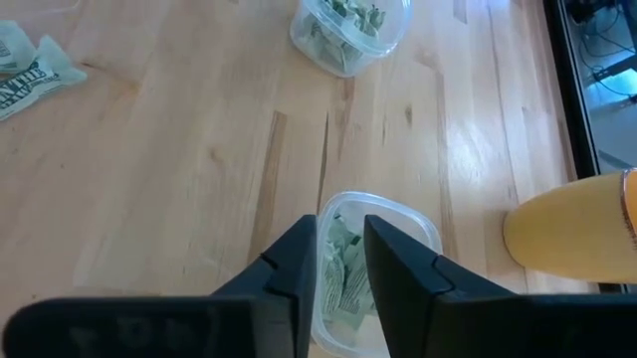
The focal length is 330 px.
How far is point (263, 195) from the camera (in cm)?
21.9
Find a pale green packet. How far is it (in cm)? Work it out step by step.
Position in the image: (16, 46)
Opposite edges: (17, 25), (17, 71)
Apparent size = 71 - 25 = 46 px
Real size ~ 2.6 cm
Distance from the camera = focal length * real size / apparent size = 330 * 2.6 / 46 = 18.7 cm
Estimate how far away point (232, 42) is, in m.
0.242
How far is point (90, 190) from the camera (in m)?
0.176
